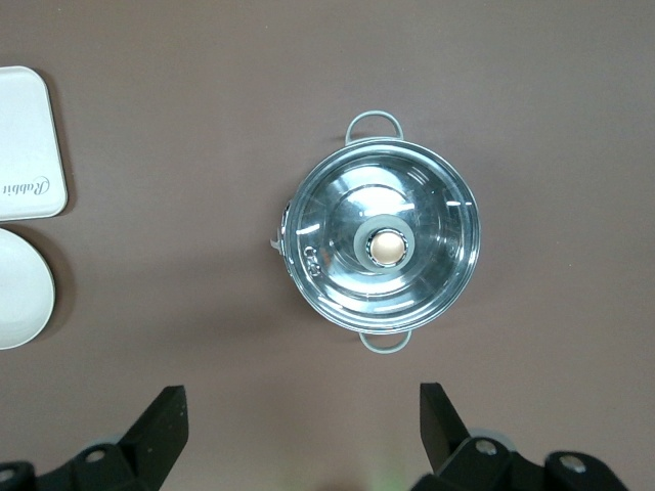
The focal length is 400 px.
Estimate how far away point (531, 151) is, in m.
0.594
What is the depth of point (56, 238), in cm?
62.1
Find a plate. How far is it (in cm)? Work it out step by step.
Pixel: (26, 276)
Opposite edges: (27, 242), (27, 342)
Size in pixels = 342 - 242 = 100 px
Physical size ≈ 16.2 cm
Depth = focal length × physical size / size in pixels = 400 × 16.2 / 100 = 64.8 cm
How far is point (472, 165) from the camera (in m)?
0.598
